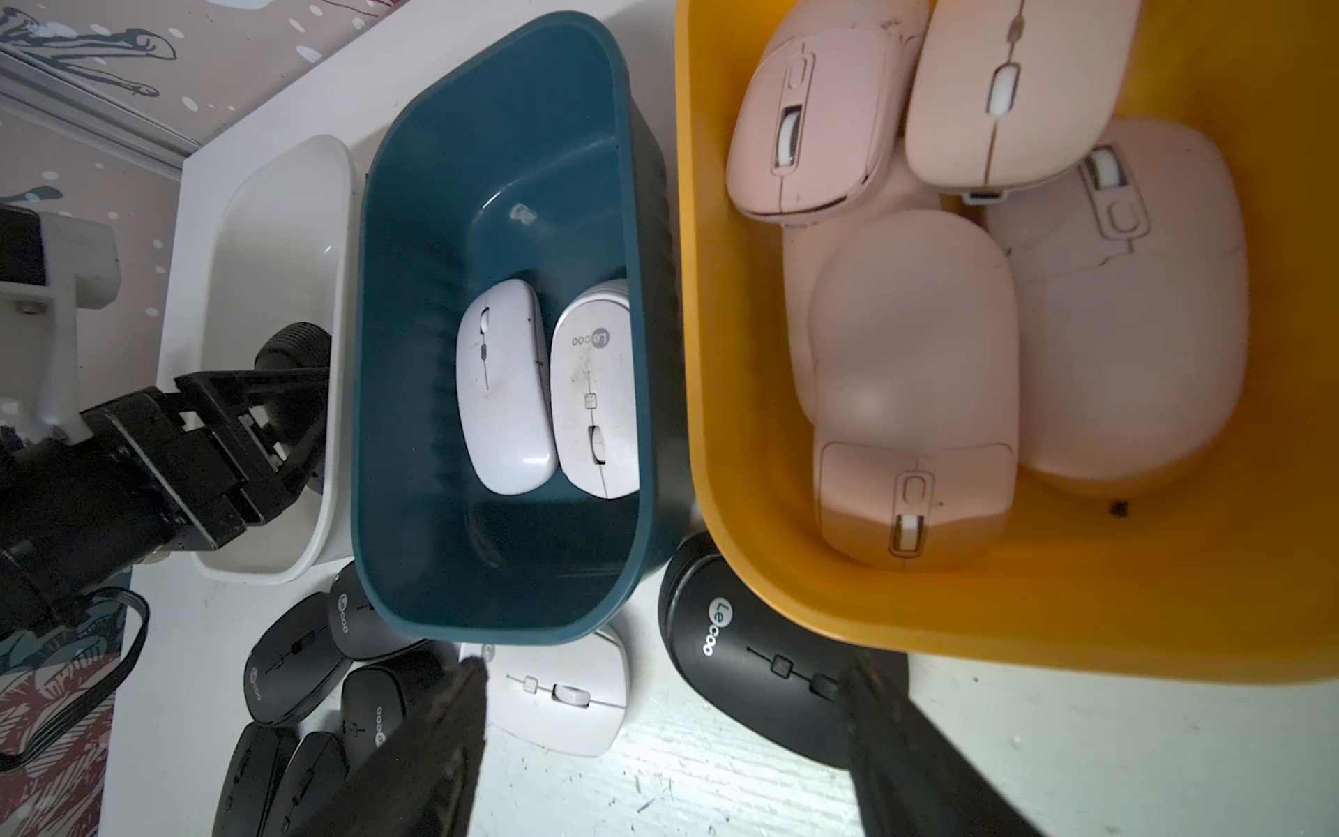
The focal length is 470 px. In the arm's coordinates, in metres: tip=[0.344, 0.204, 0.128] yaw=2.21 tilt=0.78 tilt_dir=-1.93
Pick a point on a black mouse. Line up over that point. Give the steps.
Black mouse: pixel (754, 660)
Where the gripper would land: (780, 602)
Gap right in the picture ≈ -0.009 m
Gap up in the picture ≈ -0.020 m
Picture right, in the arm's axes = (cos(yaw), sin(yaw)) = (cos(2.21), sin(2.21)) = (-0.597, 0.803)
Picture up, in the arm's axes = (-sin(yaw), cos(yaw)) = (-0.803, -0.597)
Move = gap right × picture right + gap up × picture up = -0.009 × (-0.597, 0.803) + (-0.020) × (-0.803, -0.597) = (0.021, 0.005) m
Goal = tip + move = (0.344, 0.204) + (0.021, 0.005) = (0.365, 0.209) m
Distance to move = √(0.021² + 0.005²) = 0.022 m
Lined up before the move (within 0.02 m)? 0.022 ≥ 0.02, so no
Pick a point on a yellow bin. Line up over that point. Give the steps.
Yellow bin: pixel (1016, 615)
Where the gripper would land: (780, 602)
Gap right in the picture ≈ 0.068 m
Gap up in the picture ≈ 0.006 m, ignoring height (the point only appears below the landing spot because of the viewpoint)
Picture right, in the arm's axes = (cos(yaw), sin(yaw)) = (cos(2.21), sin(2.21)) = (-0.597, 0.803)
Picture up, in the arm's axes = (-sin(yaw), cos(yaw)) = (-0.803, -0.597)
Move = gap right × picture right + gap up × picture up = 0.068 × (-0.597, 0.803) + 0.006 × (-0.803, -0.597) = (-0.045, 0.051) m
Goal = tip + move = (0.344, 0.204) + (-0.045, 0.051) = (0.299, 0.255) m
Distance to move = √((-0.045)² + 0.051²) = 0.068 m
Lined up before the move (within 0.02 m)? 0.068 ≥ 0.02, so no
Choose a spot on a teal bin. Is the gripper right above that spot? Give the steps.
Teal bin: pixel (507, 601)
Where the gripper would land: (780, 602)
Gap right in the picture ≈ -0.119 m
Gap up in the picture ≈ -0.010 m
Picture right, in the arm's axes = (cos(yaw), sin(yaw)) = (cos(2.21), sin(2.21)) = (-0.597, 0.803)
Picture up, in the arm's axes = (-sin(yaw), cos(yaw)) = (-0.803, -0.597)
Move = gap right × picture right + gap up × picture up = -0.119 × (-0.597, 0.803) + (-0.010) × (-0.803, -0.597) = (0.079, -0.090) m
Goal = tip + move = (0.344, 0.204) + (0.079, -0.090) = (0.423, 0.114) m
Distance to move = √(0.079² + (-0.090)²) = 0.120 m
Lined up (within 0.02 m)? 0.120 ≥ 0.02, so no
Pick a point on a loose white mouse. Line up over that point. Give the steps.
Loose white mouse: pixel (559, 688)
Where the gripper would land: (780, 602)
Gap right in the picture ≈ -0.101 m
Gap up in the picture ≈ -0.045 m
Picture right, in the arm's axes = (cos(yaw), sin(yaw)) = (cos(2.21), sin(2.21)) = (-0.597, 0.803)
Picture up, in the arm's axes = (-sin(yaw), cos(yaw)) = (-0.803, -0.597)
Move = gap right × picture right + gap up × picture up = -0.101 × (-0.597, 0.803) + (-0.045) × (-0.803, -0.597) = (0.096, -0.054) m
Goal = tip + move = (0.344, 0.204) + (0.096, -0.054) = (0.440, 0.150) m
Distance to move = √(0.096² + (-0.054)²) = 0.110 m
Lined up before the move (within 0.02 m)? 0.110 ≥ 0.02, so no
